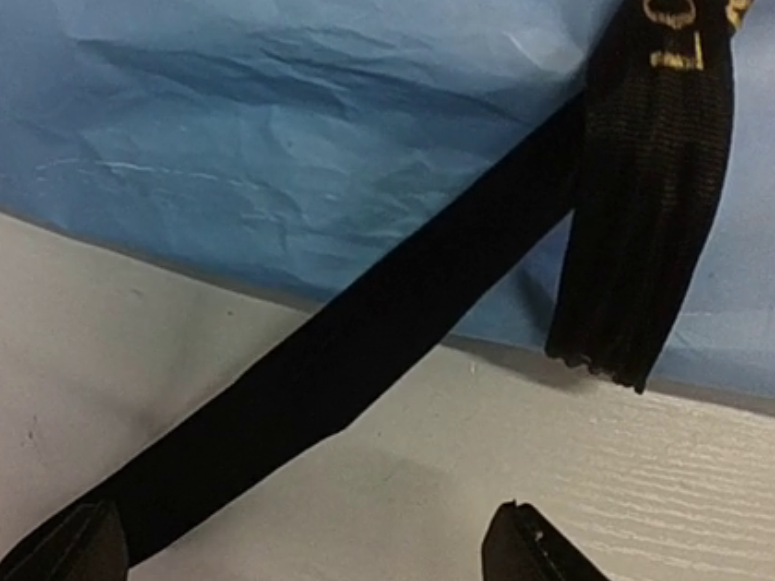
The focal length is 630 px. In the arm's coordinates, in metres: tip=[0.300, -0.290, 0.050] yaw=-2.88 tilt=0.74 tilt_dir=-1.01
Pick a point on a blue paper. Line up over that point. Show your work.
Blue paper: at (220, 30)
Going straight down, the gripper lands at: (372, 482)
Gap right in the image ≈ -0.010 m
Gap up in the image ≈ 0.082 m
Image right, in the arm's axes = (cos(yaw), sin(yaw)) = (cos(-2.88), sin(-2.88)) = (-0.966, -0.259)
Image up, in the arm's axes = (-sin(yaw), cos(yaw)) = (0.259, -0.966)
Move = gap right × image right + gap up × image up = -0.010 × (-0.966, -0.259) + 0.082 × (0.259, -0.966) = (0.031, -0.077) m
Target = tip + move = (0.300, -0.290) + (0.031, -0.077) = (0.331, -0.367) m
Distance to move = √(0.031² + (-0.077)²) = 0.083 m
Lined up before moving (within 0.02 m)? 0.083 ≥ 0.02, so no
